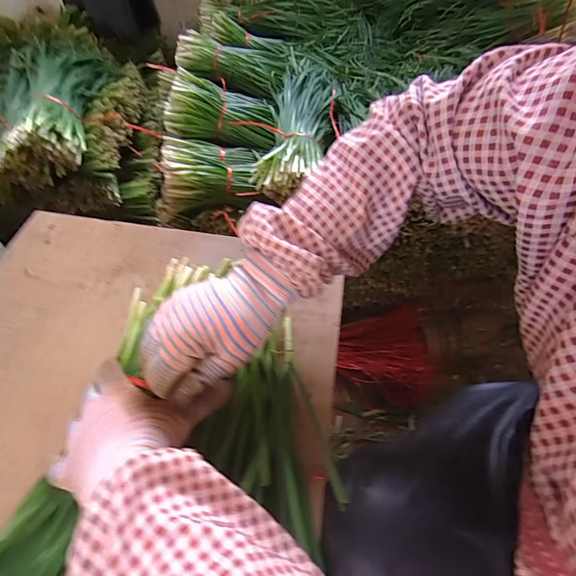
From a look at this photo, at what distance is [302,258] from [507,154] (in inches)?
5.76

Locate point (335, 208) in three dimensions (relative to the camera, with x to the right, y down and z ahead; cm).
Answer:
(3.8, -6.6, 28.3)

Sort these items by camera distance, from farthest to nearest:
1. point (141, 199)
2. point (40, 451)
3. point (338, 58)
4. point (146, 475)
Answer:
point (338, 58) > point (141, 199) > point (40, 451) > point (146, 475)

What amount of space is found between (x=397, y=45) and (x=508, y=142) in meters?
1.205

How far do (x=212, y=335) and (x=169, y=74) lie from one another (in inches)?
32.56

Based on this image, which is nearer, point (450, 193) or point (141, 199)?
point (450, 193)

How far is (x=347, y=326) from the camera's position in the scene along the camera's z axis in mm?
817

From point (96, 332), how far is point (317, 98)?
67.9cm

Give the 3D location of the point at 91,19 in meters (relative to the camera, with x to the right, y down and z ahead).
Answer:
(-0.709, -0.971, 1.170)

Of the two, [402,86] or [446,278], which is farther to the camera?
[402,86]

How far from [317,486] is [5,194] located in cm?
79.4

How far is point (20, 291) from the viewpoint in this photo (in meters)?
0.444

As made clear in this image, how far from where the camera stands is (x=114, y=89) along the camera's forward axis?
0.784 meters

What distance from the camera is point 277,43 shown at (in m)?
1.031

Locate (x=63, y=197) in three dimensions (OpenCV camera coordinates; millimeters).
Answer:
(-508, -207, 751)

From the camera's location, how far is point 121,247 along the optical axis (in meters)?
0.485

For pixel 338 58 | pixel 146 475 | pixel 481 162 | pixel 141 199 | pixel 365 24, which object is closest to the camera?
pixel 146 475

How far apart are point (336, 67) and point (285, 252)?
0.945 meters

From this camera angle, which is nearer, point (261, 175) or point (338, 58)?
point (261, 175)

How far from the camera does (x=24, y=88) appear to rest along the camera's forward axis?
712 mm

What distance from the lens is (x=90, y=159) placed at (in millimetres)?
699

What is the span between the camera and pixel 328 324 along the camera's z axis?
426 millimetres

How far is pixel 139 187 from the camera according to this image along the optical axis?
83.1cm
